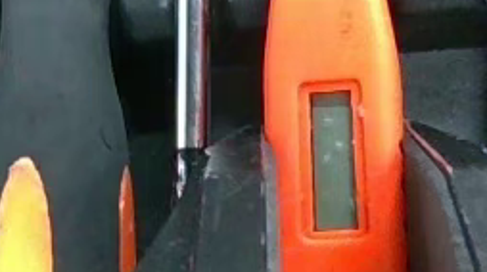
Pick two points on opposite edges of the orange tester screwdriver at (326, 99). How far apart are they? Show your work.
Actual size ≈ 1.6 cm
Endpoints: (266, 102), (400, 97)
Size in the image = sqrt((400 - 266)^2 + (102 - 97)^2) = 134 px
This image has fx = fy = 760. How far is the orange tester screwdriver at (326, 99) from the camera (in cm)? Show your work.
Depth = focal length * actual size / size in the image = 760 * 1.6 / 134 = 9.1 cm
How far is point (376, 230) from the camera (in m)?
0.088
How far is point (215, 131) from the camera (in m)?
0.108
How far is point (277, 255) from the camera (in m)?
0.071
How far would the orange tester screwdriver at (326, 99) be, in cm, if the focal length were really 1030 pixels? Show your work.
Depth = focal length * actual size / size in the image = 1030 * 1.6 / 134 = 12.3 cm
